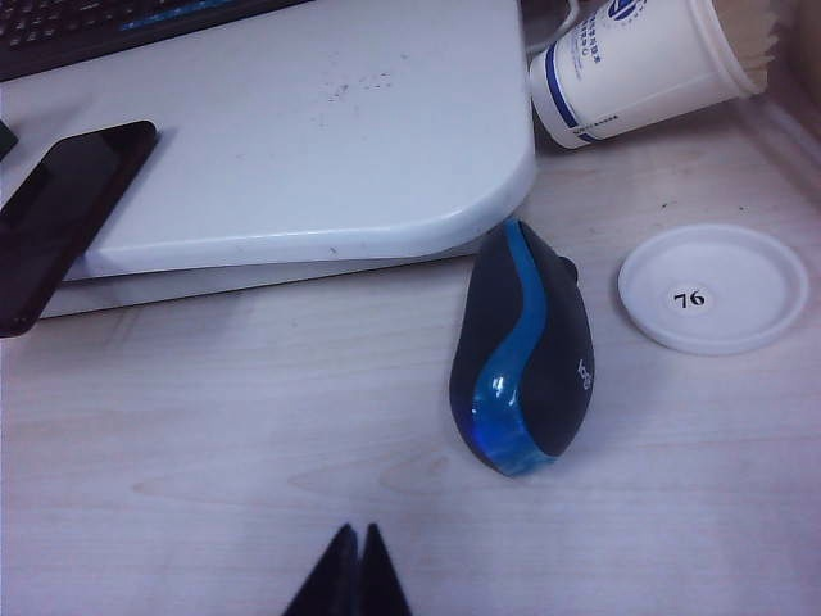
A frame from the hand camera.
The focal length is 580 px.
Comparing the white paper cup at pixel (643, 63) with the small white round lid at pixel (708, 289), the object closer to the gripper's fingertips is the small white round lid.
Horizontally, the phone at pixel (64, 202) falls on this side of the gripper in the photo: left
